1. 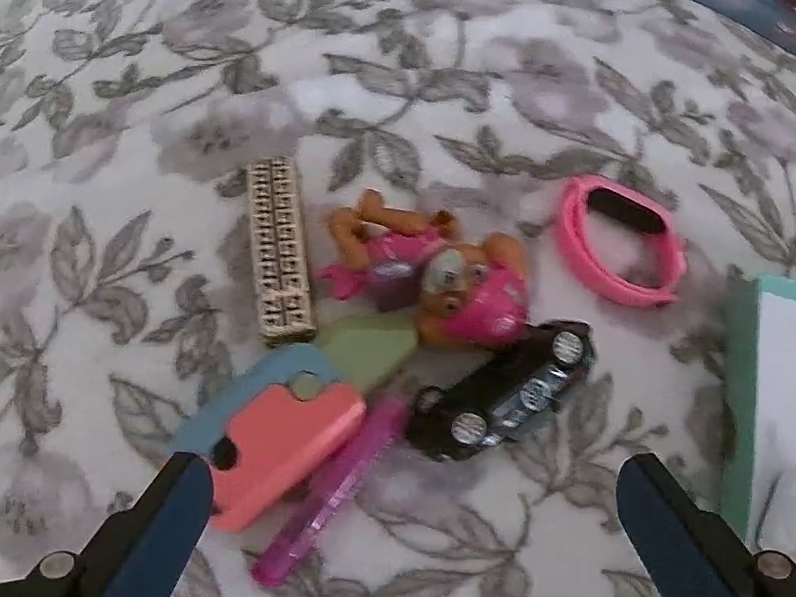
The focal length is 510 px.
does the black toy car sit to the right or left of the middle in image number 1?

right

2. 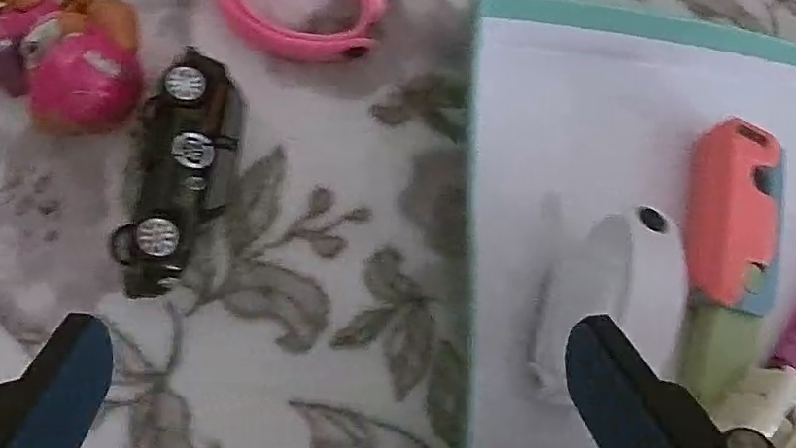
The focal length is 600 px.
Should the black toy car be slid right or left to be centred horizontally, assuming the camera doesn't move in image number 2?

right

